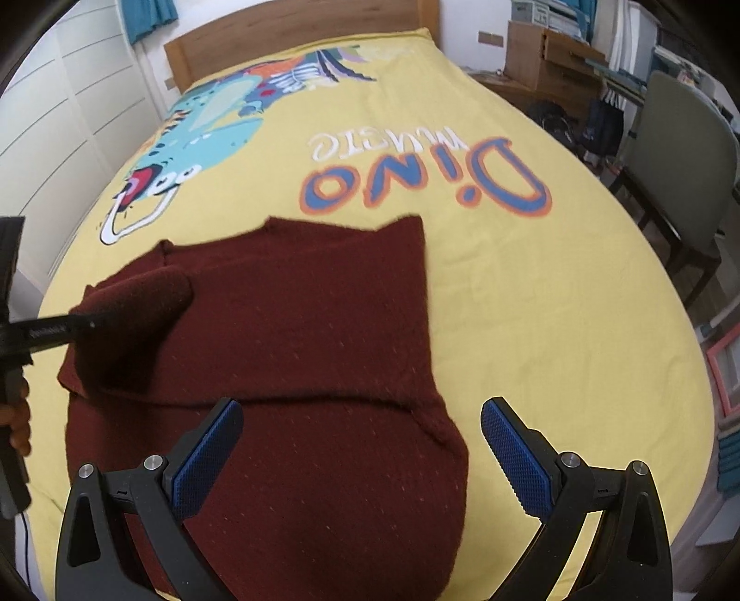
Question: Tell me the distance from the viewpoint to the sleeve seen at (x=138, y=296). [cm] Return JSON.
Answer: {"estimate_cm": 22.3}

Question: I'd like to know the distance between the sleeve seen at (x=138, y=296) and point (x=408, y=546). [cm] Return JSON.
Answer: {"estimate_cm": 32.8}

Question: The yellow bedspread seen at (x=531, y=287) is how far from the camera, in cm? Return JSON.
Answer: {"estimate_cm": 25.1}

Question: I'm wondering how far the yellow bedspread seen at (x=531, y=287) is from the dark red knitted sweater seen at (x=301, y=323). [cm] Return JSON.
Answer: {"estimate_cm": 22.5}

Question: Work out how far point (x=463, y=144) is from the camera's viewpoint. [cm] Return JSON.
Answer: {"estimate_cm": 41.3}

Question: Point (x=457, y=189) and point (x=280, y=554): which is further from the camera? Return JSON.
Answer: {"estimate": "point (x=457, y=189)"}

Question: What is the depth value of the dark red knitted sweater seen at (x=301, y=323), in cm? Return JSON.
Answer: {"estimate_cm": 24.6}

Question: If I'm looking through this camera, how far away is point (x=408, y=546), in cm? Return JSON.
Answer: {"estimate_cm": 15.5}

